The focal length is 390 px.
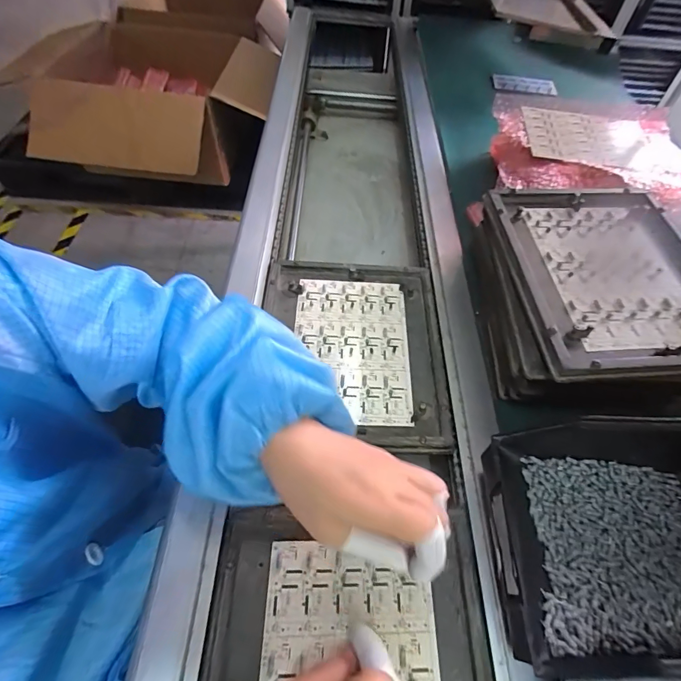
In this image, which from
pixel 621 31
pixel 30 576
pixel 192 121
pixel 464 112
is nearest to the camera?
pixel 30 576

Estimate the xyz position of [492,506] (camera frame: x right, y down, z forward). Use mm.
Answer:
(124, 133, 306)

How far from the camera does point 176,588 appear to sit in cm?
31.8

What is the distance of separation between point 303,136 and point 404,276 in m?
0.577

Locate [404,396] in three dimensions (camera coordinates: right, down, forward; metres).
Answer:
(0.070, 0.059, 0.408)

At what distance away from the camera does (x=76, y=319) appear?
288 mm

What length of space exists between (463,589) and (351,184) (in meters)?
0.730

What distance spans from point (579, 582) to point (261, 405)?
10.67 inches

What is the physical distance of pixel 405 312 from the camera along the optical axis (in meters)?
0.478

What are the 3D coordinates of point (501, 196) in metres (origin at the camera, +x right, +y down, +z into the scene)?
(0.184, -0.163, 0.434)

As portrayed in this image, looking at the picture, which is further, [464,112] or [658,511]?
[464,112]

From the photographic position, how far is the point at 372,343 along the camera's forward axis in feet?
1.466

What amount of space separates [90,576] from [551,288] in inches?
19.26

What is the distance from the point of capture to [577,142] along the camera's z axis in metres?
0.563

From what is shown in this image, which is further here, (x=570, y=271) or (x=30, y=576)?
(x=570, y=271)

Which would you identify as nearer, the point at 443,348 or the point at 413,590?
the point at 413,590

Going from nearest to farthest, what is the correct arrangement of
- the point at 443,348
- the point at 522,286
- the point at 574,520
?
the point at 574,520 → the point at 522,286 → the point at 443,348

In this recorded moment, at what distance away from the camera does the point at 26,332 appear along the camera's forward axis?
271 millimetres

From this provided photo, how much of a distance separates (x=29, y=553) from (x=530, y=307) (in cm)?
42.8

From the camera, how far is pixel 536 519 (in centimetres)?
30.1

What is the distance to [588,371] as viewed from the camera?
30.7cm

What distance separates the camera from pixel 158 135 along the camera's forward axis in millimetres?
1472

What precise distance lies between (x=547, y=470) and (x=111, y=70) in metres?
2.119
